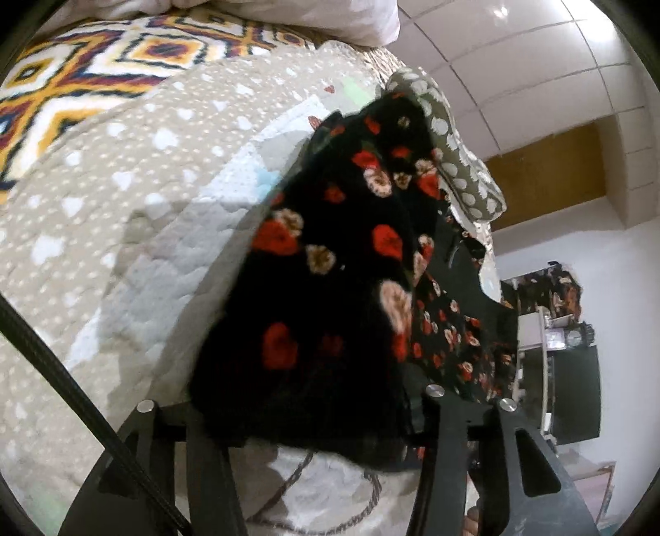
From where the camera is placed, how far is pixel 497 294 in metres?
0.676

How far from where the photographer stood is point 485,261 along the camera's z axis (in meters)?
0.654

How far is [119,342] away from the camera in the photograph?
0.084 metres

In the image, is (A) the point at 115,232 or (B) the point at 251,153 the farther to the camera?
(B) the point at 251,153

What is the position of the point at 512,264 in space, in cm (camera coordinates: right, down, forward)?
(221.4, -14.3, 245.1)

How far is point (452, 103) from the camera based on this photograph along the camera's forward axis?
1468 millimetres

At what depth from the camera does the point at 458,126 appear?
1605 millimetres

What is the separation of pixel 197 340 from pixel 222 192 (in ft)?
0.290

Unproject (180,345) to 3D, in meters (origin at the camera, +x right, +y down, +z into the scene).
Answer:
(-0.073, 0.034, 0.106)

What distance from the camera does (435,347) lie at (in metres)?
0.202

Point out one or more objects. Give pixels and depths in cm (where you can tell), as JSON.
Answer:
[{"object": "quilted bed cover", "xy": [123, 215], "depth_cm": 9.5}, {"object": "patterned blanket", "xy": [83, 78]}]

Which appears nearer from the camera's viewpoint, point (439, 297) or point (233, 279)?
point (233, 279)

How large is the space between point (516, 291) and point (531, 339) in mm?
741

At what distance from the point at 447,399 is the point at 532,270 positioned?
3099 mm

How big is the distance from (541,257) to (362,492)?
10.395 ft

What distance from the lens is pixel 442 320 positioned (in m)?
0.224

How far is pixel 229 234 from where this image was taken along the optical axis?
0.140 m

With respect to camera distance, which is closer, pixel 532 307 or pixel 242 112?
pixel 242 112
